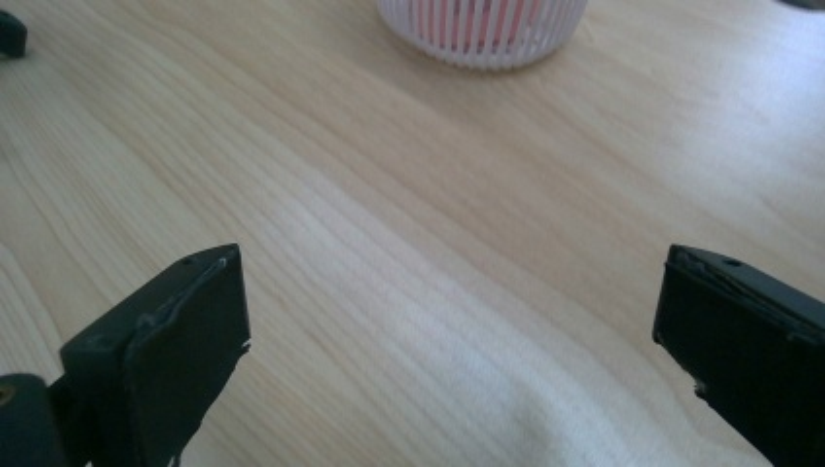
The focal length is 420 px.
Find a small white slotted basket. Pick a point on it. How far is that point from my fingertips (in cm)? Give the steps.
Where the fingertips would meet: pixel (445, 257), depth: about 11.2 cm
Small white slotted basket: pixel (485, 34), depth: about 21.1 cm
Forward = object depth - fingertip depth = 21.1 - 11.2 = 9.9 cm
Right of the fingertips: about 2.8 cm
Down from the fingertips: about -10.6 cm
Distance = sqrt(forward^2 + right^2 + down^2) = sqrt(9.9^2 + 2.8^2 + (-10.6)^2) = 14.8 cm
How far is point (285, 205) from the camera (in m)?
0.193
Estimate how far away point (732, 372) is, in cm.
7.3
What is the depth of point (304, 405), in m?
0.149
